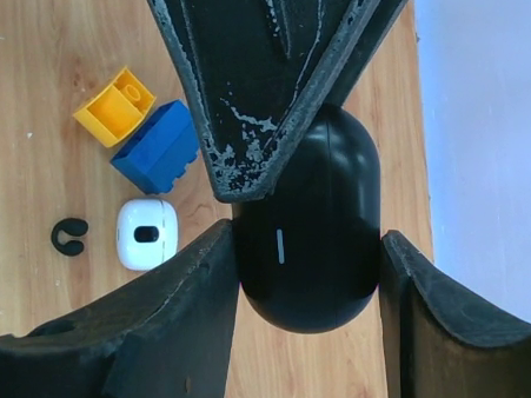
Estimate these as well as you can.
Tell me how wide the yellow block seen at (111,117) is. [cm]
3.3 centimeters
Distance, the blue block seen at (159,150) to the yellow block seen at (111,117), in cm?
4.6 centimeters
